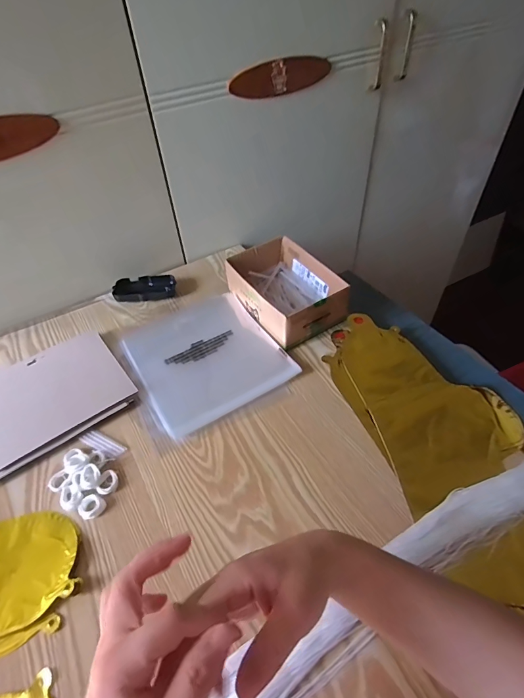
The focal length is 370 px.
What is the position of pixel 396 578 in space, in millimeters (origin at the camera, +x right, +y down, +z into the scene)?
(99, 170, 275)

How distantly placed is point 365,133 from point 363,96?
7.2cm

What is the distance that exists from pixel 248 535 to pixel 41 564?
219 millimetres

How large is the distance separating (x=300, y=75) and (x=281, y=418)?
58.8cm

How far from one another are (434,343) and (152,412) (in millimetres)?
449

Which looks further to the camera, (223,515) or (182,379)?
(182,379)

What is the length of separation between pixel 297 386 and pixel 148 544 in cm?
27.3

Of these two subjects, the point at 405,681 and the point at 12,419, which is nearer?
the point at 405,681

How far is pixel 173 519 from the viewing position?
419 mm

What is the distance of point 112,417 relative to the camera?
1.698 ft

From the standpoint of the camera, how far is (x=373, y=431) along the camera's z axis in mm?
485

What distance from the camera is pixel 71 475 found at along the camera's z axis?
1.480 feet

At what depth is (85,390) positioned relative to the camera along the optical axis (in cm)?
53.8

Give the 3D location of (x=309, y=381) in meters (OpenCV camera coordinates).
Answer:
(0.069, 0.048, 0.545)

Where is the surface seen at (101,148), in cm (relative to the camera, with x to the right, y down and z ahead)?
(-28.1, -35.0, 65.5)

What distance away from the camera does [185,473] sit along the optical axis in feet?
1.499

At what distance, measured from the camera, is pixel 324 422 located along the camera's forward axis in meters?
0.500

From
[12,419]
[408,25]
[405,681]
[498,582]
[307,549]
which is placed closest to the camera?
[307,549]

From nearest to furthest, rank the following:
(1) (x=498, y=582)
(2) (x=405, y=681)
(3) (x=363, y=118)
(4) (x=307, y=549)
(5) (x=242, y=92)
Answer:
1. (4) (x=307, y=549)
2. (2) (x=405, y=681)
3. (1) (x=498, y=582)
4. (5) (x=242, y=92)
5. (3) (x=363, y=118)

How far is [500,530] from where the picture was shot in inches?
15.49

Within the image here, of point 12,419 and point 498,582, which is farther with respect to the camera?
point 12,419

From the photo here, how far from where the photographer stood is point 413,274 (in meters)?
1.527

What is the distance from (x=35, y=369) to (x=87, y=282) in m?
0.230
